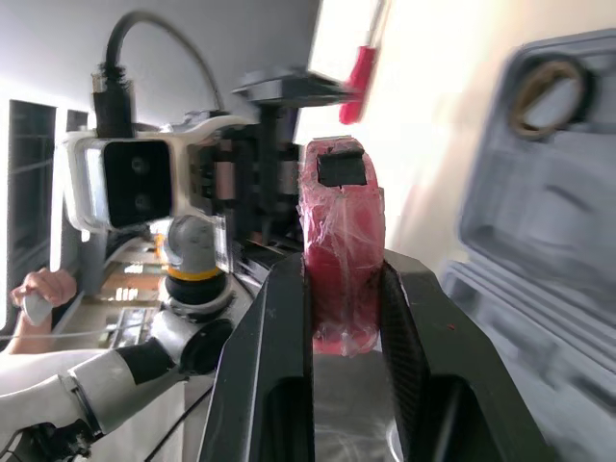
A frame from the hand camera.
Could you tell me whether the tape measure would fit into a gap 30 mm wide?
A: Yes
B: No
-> A
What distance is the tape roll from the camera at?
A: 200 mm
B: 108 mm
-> A
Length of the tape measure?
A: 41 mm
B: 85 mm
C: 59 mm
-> C
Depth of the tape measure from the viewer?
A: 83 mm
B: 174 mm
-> A
